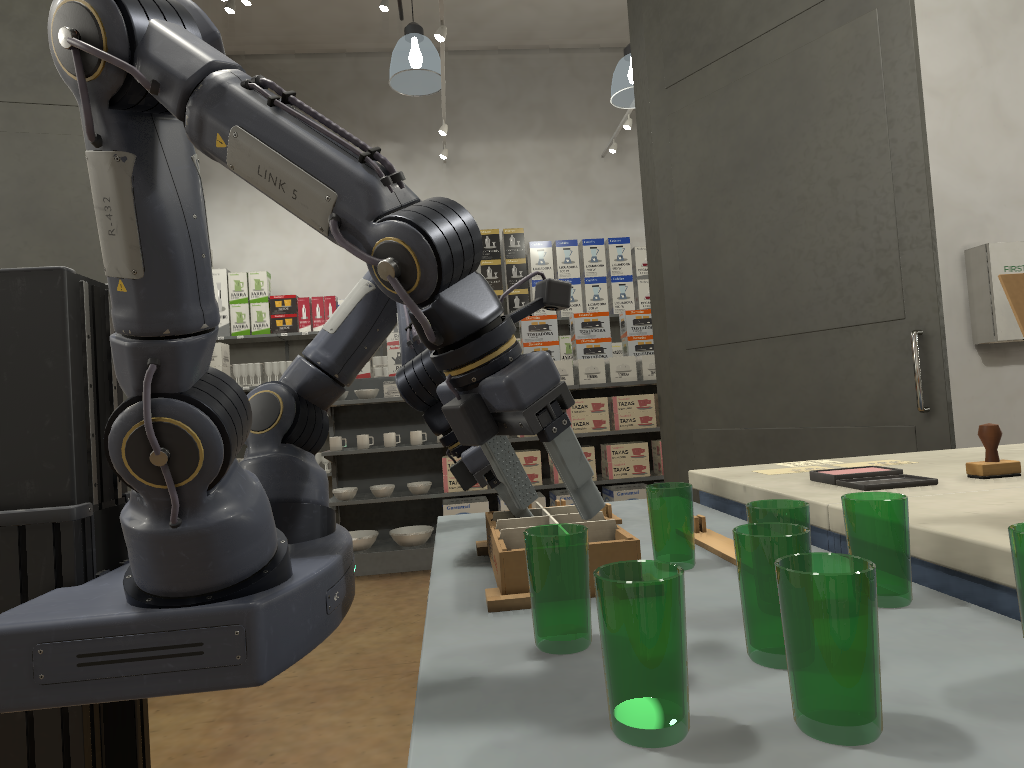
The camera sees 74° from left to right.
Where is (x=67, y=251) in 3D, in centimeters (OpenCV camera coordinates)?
(-181.4, -54.1, 275.0)

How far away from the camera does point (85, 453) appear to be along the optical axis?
2.644 ft

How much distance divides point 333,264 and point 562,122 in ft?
9.168

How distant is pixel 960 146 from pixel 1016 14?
750 millimetres

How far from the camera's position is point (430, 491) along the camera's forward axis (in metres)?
4.774

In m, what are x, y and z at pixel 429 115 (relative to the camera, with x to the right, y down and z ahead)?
(-0.847, -2.756, 6.917)

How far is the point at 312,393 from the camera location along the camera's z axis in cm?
103.8

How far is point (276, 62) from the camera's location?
22.305 ft

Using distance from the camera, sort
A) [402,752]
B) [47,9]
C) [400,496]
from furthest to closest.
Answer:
[400,496], [47,9], [402,752]

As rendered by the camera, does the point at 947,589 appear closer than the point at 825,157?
Yes

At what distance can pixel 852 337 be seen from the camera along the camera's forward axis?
236.5 centimetres

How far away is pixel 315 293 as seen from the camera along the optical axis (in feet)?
22.103

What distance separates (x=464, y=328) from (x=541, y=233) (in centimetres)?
666.8

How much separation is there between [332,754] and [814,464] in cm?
174.1

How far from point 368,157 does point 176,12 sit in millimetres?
228

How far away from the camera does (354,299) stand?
1056mm

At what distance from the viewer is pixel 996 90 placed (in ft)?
10.919

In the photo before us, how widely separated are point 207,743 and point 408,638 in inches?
41.83

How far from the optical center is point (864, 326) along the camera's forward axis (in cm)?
232.9

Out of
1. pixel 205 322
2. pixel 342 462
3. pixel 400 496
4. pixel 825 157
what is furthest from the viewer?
pixel 342 462

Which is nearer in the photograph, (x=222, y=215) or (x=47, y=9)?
(x=47, y=9)

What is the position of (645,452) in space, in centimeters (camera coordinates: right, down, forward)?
(94.5, 48.5, 477.1)
